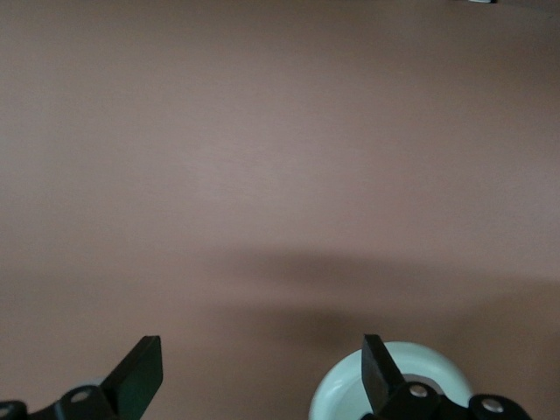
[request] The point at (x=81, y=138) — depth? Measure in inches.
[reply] 14.9 in
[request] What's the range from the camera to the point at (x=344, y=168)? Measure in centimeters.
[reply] 37.2 cm
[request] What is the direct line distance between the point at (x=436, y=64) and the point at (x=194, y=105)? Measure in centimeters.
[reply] 26.8 cm
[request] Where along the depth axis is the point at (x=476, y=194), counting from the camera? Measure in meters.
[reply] 0.371 m
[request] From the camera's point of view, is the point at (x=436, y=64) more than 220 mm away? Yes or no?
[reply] Yes
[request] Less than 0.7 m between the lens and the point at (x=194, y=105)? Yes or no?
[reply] Yes
